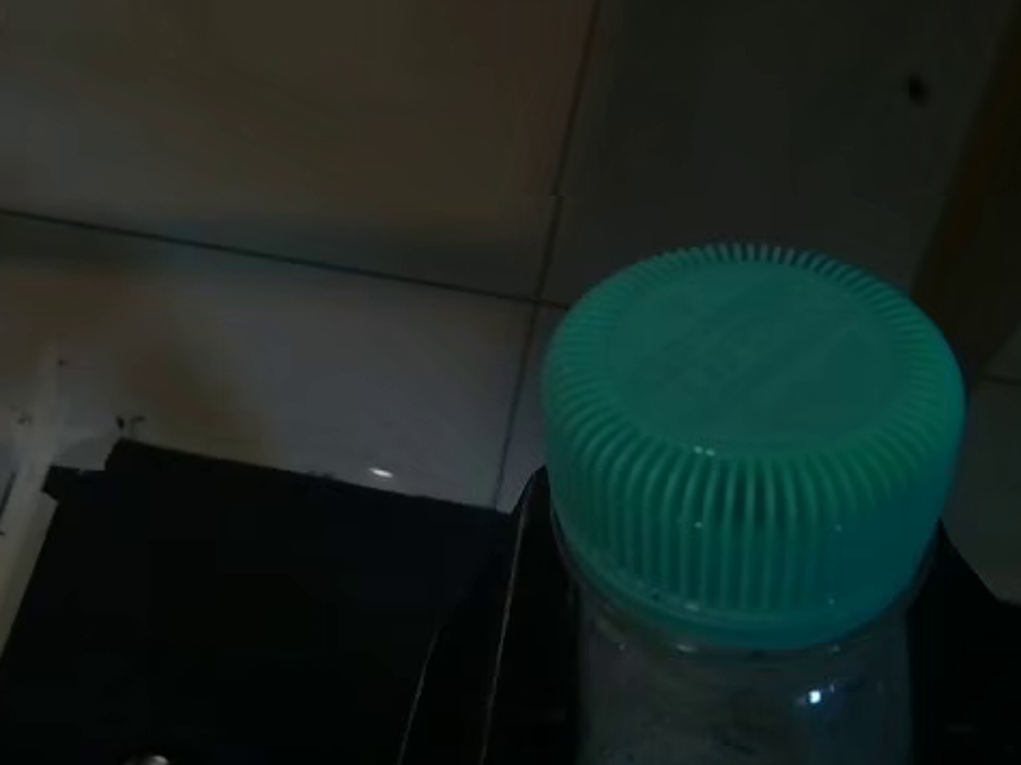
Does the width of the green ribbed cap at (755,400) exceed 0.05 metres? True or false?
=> false
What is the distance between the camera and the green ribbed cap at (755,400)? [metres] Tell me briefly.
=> The green ribbed cap at (755,400) lies at roughly 0.064 metres from the camera.
